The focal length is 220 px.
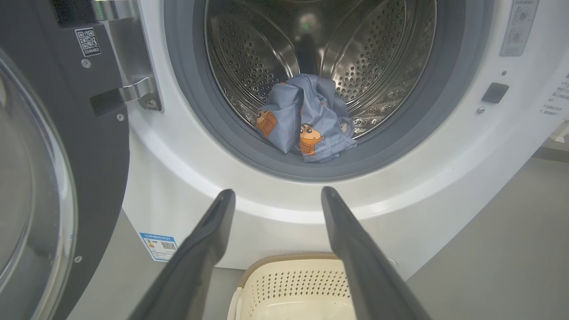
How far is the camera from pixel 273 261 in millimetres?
385

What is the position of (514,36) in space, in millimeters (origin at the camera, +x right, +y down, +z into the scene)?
(224, -117, 196)

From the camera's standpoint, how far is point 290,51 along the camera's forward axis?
0.53 meters

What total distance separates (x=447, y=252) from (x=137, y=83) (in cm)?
76.2

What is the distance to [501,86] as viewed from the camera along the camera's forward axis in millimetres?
226

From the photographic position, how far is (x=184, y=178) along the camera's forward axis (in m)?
0.31

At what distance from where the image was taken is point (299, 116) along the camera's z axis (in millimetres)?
317

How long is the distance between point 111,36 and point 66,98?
0.07 m

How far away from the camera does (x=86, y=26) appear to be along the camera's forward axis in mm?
160

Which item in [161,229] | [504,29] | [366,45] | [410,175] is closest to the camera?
[504,29]

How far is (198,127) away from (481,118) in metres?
0.34

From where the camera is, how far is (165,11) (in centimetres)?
19.5

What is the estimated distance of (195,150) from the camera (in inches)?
11.59

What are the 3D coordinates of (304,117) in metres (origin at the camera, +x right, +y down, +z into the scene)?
(0.028, -0.055, 0.309)

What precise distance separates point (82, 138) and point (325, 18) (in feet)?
1.67

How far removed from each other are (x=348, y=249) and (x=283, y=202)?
0.941ft

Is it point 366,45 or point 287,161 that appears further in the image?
point 366,45

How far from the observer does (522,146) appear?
251 millimetres

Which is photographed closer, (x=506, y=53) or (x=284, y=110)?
(x=506, y=53)

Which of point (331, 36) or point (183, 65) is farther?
point (331, 36)

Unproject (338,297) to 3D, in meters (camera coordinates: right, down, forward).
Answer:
(0.114, 0.303, 0.460)

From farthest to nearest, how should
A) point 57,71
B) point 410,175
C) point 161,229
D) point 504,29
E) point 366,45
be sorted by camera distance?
1. point 366,45
2. point 161,229
3. point 410,175
4. point 504,29
5. point 57,71

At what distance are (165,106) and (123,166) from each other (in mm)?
81
